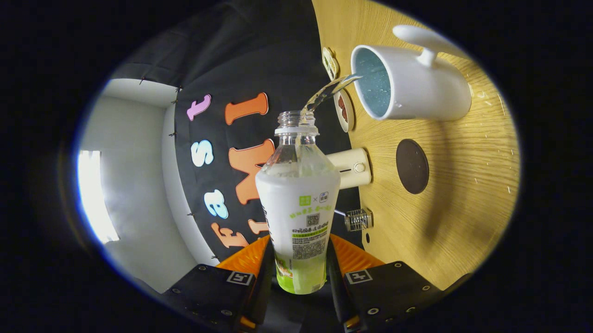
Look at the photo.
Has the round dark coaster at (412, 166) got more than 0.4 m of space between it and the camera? no
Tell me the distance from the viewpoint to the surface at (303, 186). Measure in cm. 8.0 cm
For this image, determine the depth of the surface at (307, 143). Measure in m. 0.095 m
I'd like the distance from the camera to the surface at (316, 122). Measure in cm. 65.7 cm
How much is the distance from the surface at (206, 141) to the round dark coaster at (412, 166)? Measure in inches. 40.1 in
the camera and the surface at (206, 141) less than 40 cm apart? no
